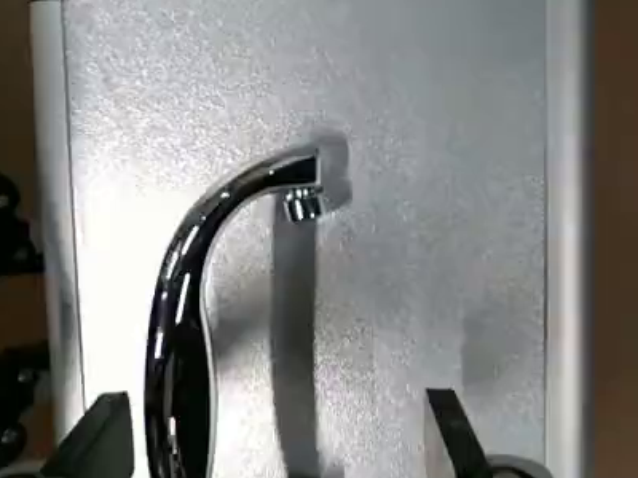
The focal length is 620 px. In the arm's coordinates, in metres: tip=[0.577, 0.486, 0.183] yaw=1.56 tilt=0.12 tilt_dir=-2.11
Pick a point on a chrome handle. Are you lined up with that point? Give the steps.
Chrome handle: pixel (184, 344)
Spot straight below the gripper: (294, 375)
Gap right in the picture ≈ -0.022 m
Gap up in the picture ≈ 0.018 m
Picture right, in the arm's axes = (cos(yaw), sin(yaw)) = (cos(1.56), sin(1.56)) = (0.011, 1.000)
Picture up, in the arm's axes = (-sin(yaw), cos(yaw)) = (-1.000, 0.011)
Move = gap right · picture right + gap up · picture up = -0.022 · (0.011, 1.000) + 0.018 · (-1.000, 0.011) = (-0.018, -0.022) m
New position = tip + move = (0.577, 0.486) + (-0.018, -0.022) = (0.559, 0.464) m
Length of the move = √((-0.018)² + (-0.022)²) = 0.028 m
Lined up (within 0.02 m)? 0.028 ≥ 0.02, so no
